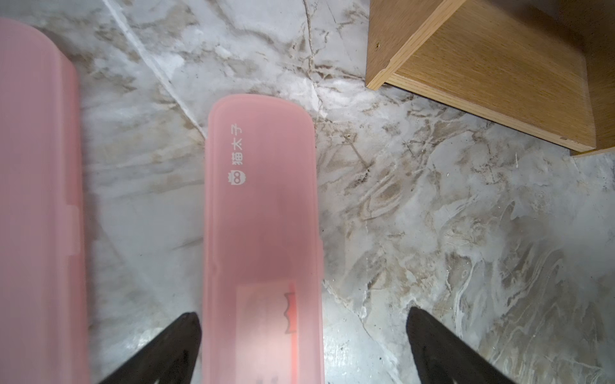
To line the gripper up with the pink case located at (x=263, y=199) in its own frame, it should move 2.6 centimeters left and 2.4 centimeters up.
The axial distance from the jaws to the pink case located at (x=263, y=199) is 6.3 centimeters.
